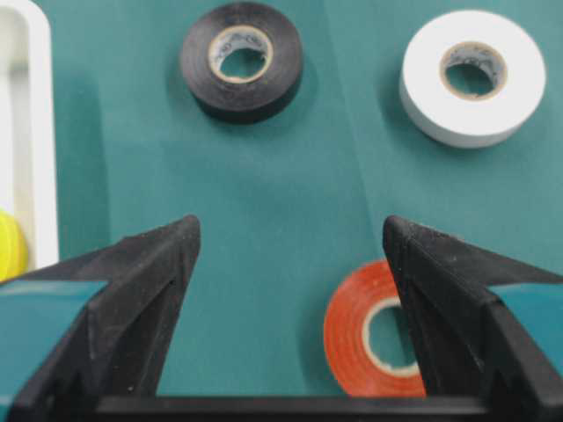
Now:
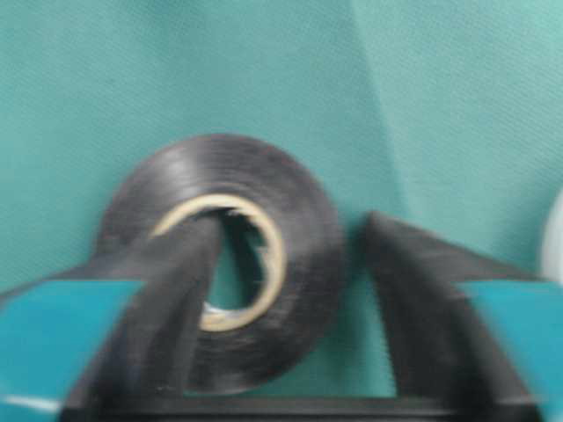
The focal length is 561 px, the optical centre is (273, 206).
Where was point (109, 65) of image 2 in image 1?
out of view
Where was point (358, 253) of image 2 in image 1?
on the gripper
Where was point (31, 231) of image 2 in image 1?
[141, 66]
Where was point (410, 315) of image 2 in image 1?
on the gripper
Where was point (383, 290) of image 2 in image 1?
on the gripper
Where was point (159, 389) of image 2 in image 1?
on the gripper
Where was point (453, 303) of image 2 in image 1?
on the gripper
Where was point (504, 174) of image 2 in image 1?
[371, 54]
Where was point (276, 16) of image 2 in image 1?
out of view
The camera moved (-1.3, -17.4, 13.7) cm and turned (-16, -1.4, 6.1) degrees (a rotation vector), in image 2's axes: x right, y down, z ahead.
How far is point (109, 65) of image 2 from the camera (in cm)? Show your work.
In image 1: out of view, so can't triangulate
Depth ≈ 16.5 cm
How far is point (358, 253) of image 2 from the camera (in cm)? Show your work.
In image 1: it moves with the camera, so can't triangulate
Depth ≈ 13.2 cm
